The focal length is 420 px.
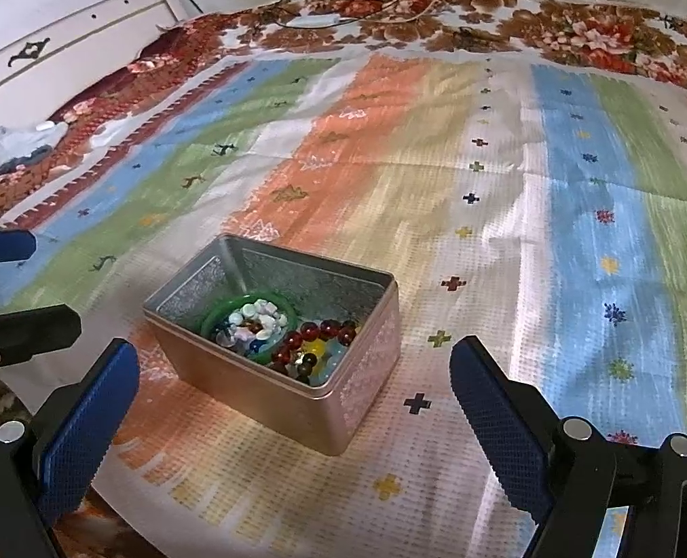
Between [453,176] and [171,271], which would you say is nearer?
[171,271]

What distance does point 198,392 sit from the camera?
27.7cm

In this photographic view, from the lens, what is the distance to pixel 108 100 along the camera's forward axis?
799 millimetres

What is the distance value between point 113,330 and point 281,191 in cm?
23.6

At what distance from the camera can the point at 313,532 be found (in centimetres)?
19.5

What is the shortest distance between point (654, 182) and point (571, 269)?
0.683ft

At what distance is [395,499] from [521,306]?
0.169 metres

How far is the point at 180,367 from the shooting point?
0.888 ft

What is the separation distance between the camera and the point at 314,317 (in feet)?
1.019

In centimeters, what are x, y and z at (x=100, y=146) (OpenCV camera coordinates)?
(-44.3, -23.7, 64.3)

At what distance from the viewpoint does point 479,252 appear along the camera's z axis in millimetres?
347

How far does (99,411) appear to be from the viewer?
82mm

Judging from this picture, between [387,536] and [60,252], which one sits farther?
[60,252]

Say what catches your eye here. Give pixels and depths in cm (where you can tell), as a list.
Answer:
- white-and-blue bead bracelet (258, 316)
- open metal tin (363, 333): 21.5 cm
- dark red bead bracelet (309, 330)
- green bangle (212, 318)
- white headboard (65, 56): 84.3 cm

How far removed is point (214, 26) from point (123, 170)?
77.5 cm

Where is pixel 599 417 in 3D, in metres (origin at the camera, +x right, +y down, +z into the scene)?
(0.167, 0.093, 0.224)

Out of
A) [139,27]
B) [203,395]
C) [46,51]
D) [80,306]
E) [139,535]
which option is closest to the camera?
[139,535]

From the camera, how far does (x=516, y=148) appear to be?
0.451 metres
